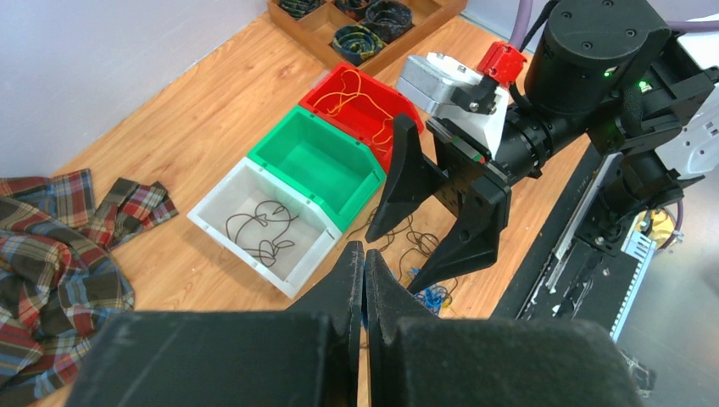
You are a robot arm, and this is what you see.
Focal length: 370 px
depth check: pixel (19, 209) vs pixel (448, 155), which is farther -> pixel (19, 209)
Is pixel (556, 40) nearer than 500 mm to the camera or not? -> yes
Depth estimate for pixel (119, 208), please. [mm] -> 572 mm
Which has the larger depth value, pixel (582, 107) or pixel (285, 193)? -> pixel (285, 193)
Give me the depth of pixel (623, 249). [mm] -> 589 mm
